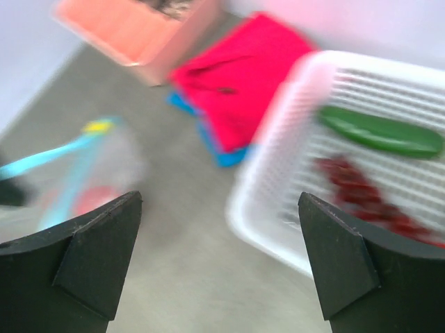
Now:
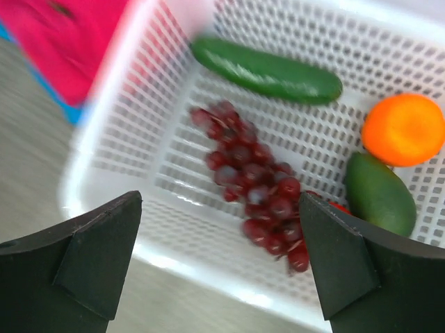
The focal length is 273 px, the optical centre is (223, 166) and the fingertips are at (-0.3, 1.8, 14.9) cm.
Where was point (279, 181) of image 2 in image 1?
[390, 217]
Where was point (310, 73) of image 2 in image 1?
[419, 133]
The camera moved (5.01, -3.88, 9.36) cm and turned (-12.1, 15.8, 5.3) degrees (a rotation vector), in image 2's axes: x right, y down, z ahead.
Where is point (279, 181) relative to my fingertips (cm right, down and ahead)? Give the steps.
Match in image 1: (390, 217)
Lens distortion: small
Without the rotation = (390, 217) rotated by (12.1, -15.8, -5.3) degrees = (299, 146)
Parallax in y = 146 − 181 = -35 px
Pixels from centre = 146 − 166 = -20 px
Depth = (focal length × move down − pixels from centre × move ahead) ÷ parallax = (273 × (-3.88) − (-20) × 9.36) ÷ (-35) = (-1059.24 − (-187.2)) ÷ (-35) = -872.04 ÷ (-35) = 24.9 cm
Right of the camera = (x − centre x) × depth ÷ focal length = (279 − 223) × 24.9 ÷ 273 = 5.1 cm
Down from the camera = (y − centre y) × depth ÷ focal length = (181 − 166) × 24.9 ÷ 273 = 1.4 cm
From the fingertips = (right, down, depth) − fingertips = (5.1, 1.4, 24.9) − (-0.3, 1.8, 14.9) = (5.4, -0.4, 10.0) cm
Between the fingers? no
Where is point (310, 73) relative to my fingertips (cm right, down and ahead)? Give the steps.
Match in image 1: (419, 133)
Lens distortion: small, but there's too little parallax to triangulate reliably
Depth ≈ 28.7 cm
Right of the camera = (x − centre x) × depth ÷ focal length = (310 − 223) × 28.7 ÷ 273 = 9.1 cm
Down from the camera = (y − centre y) × depth ÷ focal length = (73 − 166) × 28.7 ÷ 273 = -9.8 cm
From the fingertips = (right, down, depth) − fingertips = (9.1, -9.8, 28.7) − (-0.3, 1.8, 14.9) = (9.4, -11.6, 13.8) cm
Between the fingers? no
